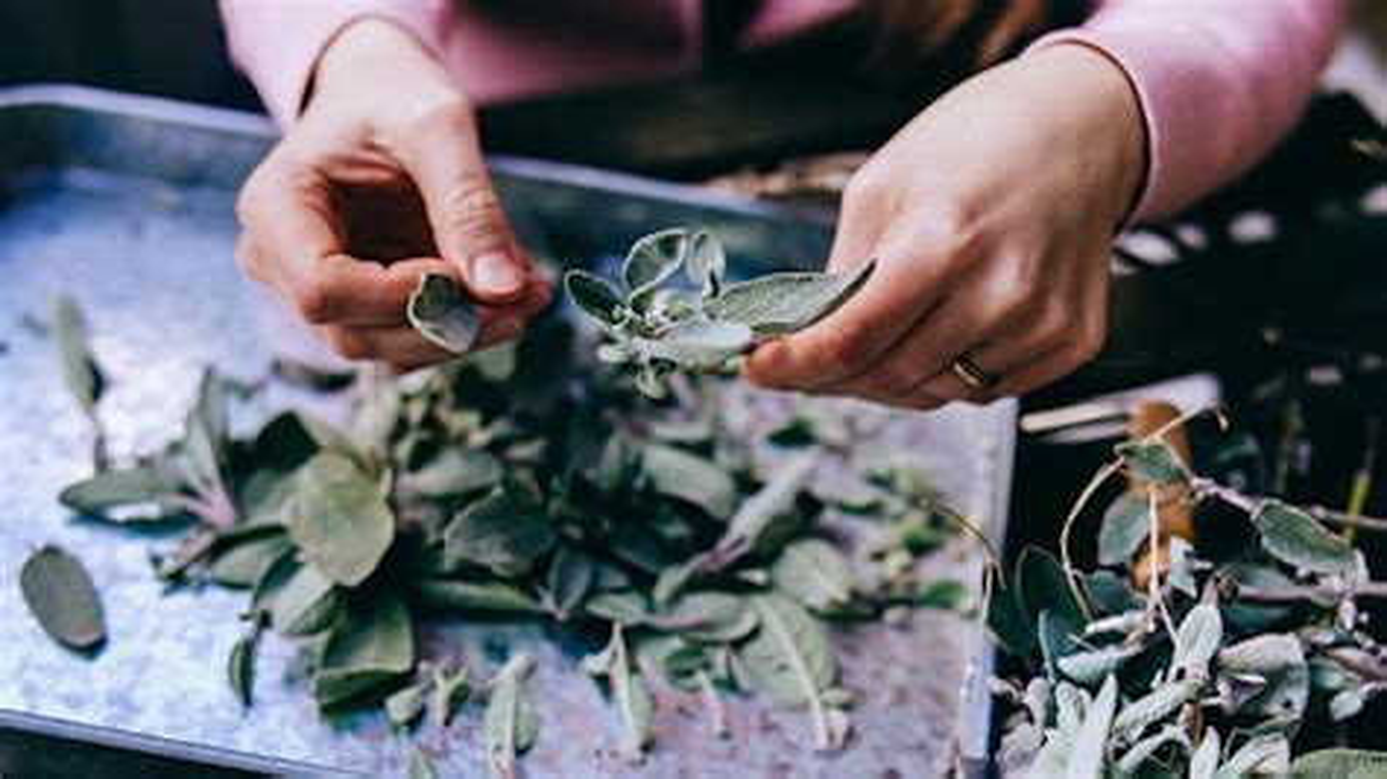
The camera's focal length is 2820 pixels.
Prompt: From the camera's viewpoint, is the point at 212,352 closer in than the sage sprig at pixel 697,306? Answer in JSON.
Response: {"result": false}

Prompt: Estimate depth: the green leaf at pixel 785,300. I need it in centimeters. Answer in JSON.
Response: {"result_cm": 80.6}

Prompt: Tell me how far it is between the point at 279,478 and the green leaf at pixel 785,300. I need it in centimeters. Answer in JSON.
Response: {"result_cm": 25.2}

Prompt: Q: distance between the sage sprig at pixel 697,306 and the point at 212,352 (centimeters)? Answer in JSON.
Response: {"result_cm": 30.4}

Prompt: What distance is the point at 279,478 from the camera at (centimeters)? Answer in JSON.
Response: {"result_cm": 98.2}

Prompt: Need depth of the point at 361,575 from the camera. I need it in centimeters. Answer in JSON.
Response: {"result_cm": 92.5}

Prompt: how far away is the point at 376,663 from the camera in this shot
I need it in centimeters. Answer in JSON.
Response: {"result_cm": 91.2}

